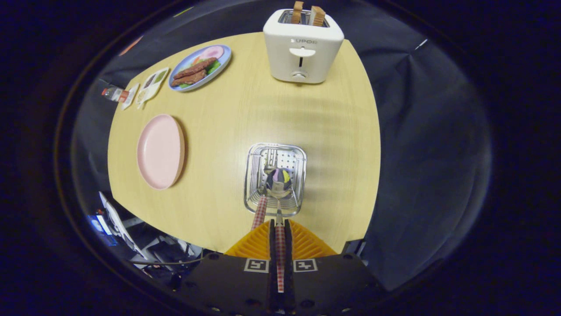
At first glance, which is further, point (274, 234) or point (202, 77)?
point (202, 77)

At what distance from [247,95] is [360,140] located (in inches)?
11.09

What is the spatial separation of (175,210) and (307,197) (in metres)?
0.382

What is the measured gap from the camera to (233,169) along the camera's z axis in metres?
0.288

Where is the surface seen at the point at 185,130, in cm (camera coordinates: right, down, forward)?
(-25.7, -9.0, 29.2)

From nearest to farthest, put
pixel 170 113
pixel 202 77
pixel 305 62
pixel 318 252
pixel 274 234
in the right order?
pixel 318 252 → pixel 274 234 → pixel 305 62 → pixel 202 77 → pixel 170 113

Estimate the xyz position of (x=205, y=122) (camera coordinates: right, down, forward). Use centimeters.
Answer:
(-18.9, -10.5, 29.0)

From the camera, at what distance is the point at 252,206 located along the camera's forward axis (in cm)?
28.5

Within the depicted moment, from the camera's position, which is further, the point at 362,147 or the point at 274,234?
the point at 362,147

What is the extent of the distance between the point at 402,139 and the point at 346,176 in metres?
0.512

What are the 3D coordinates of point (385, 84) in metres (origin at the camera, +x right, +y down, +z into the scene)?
(0.566, -0.489, 0.519)

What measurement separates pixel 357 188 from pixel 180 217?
1.580 feet

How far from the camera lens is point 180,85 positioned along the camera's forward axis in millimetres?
261

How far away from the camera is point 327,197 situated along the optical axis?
28.0cm

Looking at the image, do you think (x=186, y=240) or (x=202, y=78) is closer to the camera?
(x=202, y=78)

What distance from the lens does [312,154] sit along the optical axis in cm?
28.1

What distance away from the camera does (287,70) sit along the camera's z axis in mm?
227

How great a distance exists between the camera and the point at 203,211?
0.292 m

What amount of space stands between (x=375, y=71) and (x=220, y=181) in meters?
0.947

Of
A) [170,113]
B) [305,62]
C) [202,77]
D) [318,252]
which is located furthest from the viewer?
[170,113]

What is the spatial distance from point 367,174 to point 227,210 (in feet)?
1.097

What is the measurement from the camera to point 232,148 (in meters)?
0.288

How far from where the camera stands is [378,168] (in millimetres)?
274
